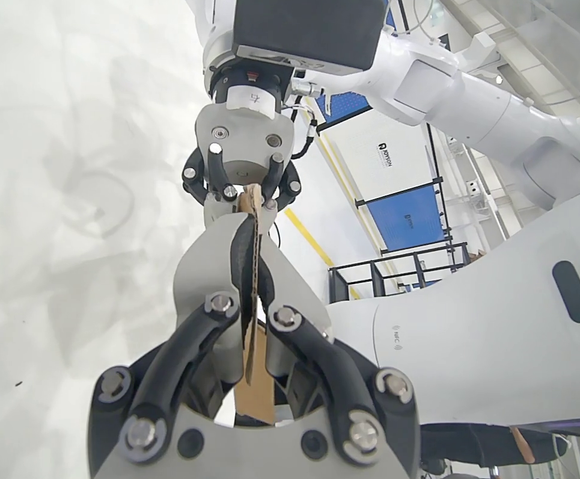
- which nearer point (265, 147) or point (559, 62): point (265, 147)
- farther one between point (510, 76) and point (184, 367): point (510, 76)
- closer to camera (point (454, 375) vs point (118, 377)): point (118, 377)
